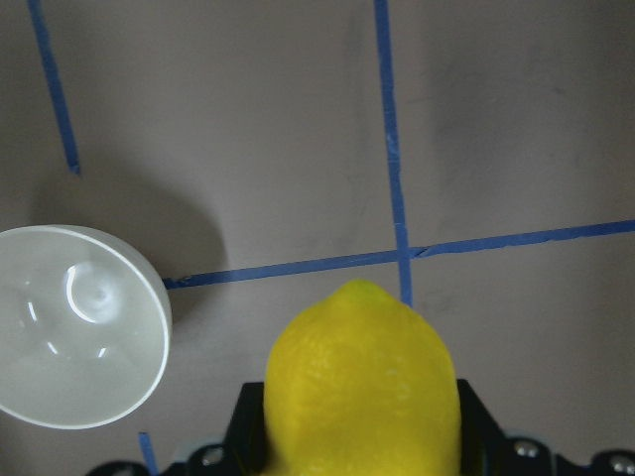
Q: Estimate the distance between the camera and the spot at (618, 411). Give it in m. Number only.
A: 0.425
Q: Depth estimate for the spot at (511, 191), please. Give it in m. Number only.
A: 0.368
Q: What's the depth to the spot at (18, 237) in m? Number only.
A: 0.306
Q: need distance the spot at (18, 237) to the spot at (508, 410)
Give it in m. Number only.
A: 0.421
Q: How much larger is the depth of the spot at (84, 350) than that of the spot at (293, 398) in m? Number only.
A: 0.254
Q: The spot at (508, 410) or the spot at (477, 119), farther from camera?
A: spot at (508, 410)
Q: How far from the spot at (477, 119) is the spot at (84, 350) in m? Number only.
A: 0.367
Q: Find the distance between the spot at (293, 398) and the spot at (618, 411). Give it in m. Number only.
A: 0.426
